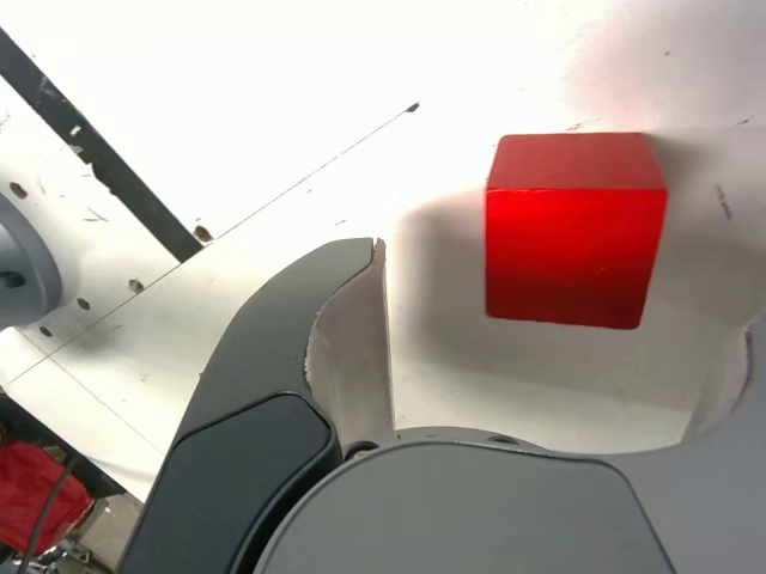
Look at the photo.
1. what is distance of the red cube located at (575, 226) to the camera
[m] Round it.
0.10 metres
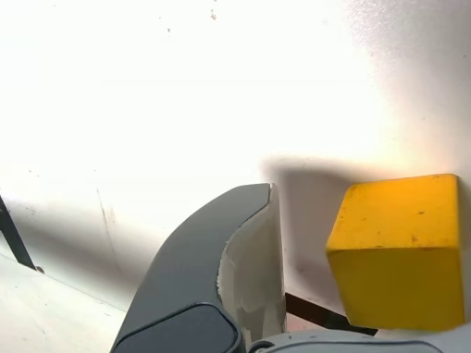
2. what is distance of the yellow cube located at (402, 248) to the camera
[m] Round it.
0.11 metres
